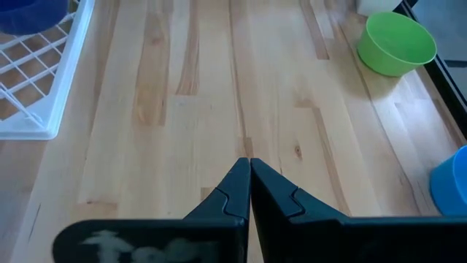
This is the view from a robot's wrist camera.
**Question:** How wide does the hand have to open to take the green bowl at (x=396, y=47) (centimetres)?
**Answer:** About 11.4 centimetres

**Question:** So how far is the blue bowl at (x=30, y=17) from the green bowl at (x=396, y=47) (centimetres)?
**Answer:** About 55.6 centimetres

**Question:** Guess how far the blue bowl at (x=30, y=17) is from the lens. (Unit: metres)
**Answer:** About 0.277 metres

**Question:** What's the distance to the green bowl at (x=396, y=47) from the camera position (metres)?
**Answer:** About 0.427 metres

